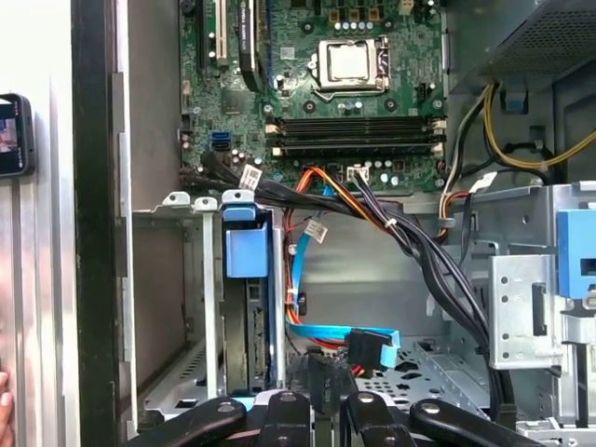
Given the spot at column 211, row 289 and the spot at column 44, row 278, return the one closer to the camera. Use a full sentence. Looking at the spot at column 211, row 289 and the spot at column 44, row 278, the camera sits closer to the spot at column 211, row 289.
Check if the spot at column 469, row 265 is closer to camera than the spot at column 252, row 134. Answer yes or no. yes
If you measured straight from the spot at column 178, row 133 to the spot at column 252, row 134 with a ruler, what would you get (metres)? Round it. Use a full sentence. Going straight from the spot at column 178, row 133 to the spot at column 252, row 134 covers 0.07 metres.
